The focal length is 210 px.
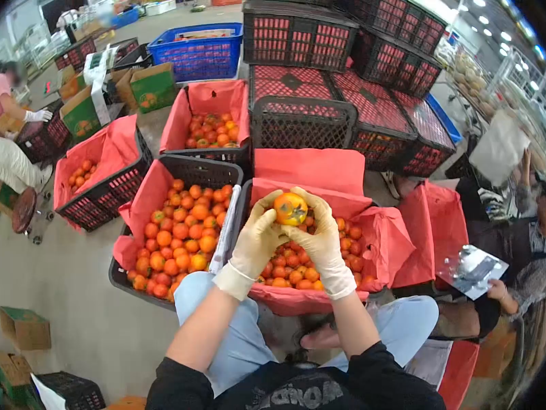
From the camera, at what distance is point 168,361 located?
0.831 feet

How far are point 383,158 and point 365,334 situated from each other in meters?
0.76

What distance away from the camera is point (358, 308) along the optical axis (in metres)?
0.34

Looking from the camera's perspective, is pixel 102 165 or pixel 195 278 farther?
pixel 102 165

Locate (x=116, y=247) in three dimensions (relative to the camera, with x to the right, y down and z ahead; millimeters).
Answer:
(-465, 124, 491)

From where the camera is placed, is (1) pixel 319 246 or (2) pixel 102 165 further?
(2) pixel 102 165

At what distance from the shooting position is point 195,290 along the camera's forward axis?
1.145 ft

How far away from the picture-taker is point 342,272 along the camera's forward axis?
0.34 m

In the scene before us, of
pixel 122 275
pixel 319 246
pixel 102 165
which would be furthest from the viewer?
pixel 102 165

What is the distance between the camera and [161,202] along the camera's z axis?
758mm

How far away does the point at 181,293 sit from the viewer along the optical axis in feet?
1.18

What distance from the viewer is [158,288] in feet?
1.79

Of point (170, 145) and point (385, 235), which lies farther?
point (170, 145)

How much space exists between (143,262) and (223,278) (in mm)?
452

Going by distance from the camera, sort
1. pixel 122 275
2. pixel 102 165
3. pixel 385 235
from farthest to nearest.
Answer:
pixel 102 165 → pixel 385 235 → pixel 122 275

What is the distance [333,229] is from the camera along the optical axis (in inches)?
13.65

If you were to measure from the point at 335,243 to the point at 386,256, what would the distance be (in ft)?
1.25

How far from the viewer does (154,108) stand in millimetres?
1152

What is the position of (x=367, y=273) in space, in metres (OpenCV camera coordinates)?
(0.347, 0.244, 0.683)

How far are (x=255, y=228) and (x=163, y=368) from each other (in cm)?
29.9

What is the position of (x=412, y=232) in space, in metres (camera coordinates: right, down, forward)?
(0.635, 0.118, 0.796)

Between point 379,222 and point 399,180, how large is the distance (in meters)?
0.66

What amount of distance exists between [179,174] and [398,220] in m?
0.85
